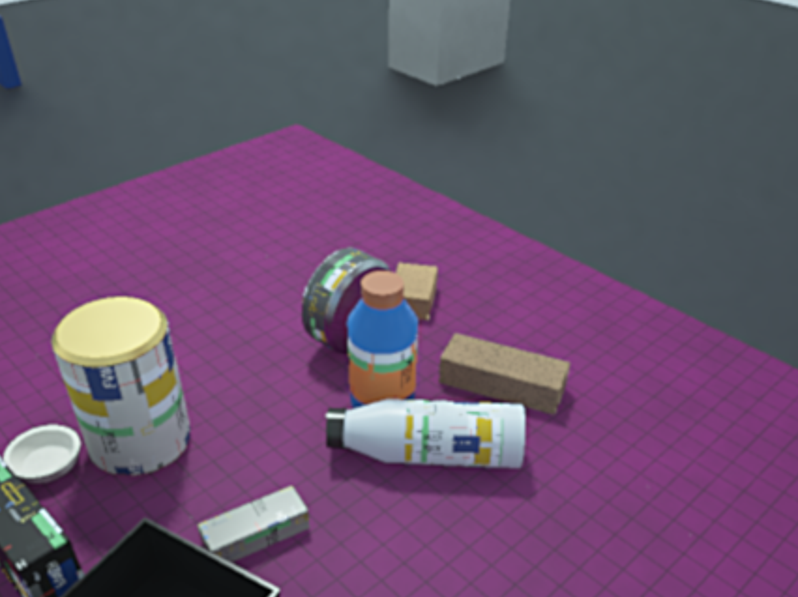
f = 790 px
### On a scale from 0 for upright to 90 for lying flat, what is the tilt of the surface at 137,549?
Approx. 0 deg.

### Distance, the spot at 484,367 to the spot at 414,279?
Approx. 6 inches.

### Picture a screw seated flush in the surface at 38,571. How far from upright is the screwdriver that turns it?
Approx. 89 deg.

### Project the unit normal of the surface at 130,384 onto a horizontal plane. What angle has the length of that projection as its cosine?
Approx. 0 deg.

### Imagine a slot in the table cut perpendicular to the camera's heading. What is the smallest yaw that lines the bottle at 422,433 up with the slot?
Approx. 3 deg.

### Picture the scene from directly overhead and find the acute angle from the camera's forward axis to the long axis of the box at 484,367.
Approx. 68 deg.

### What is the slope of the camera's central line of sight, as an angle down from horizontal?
Approx. 35 deg.

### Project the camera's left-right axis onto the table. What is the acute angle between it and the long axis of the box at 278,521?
Approx. 31 deg.

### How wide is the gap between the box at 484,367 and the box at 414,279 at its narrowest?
Approx. 2 inches.

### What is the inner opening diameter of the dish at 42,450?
Approx. 2 inches.

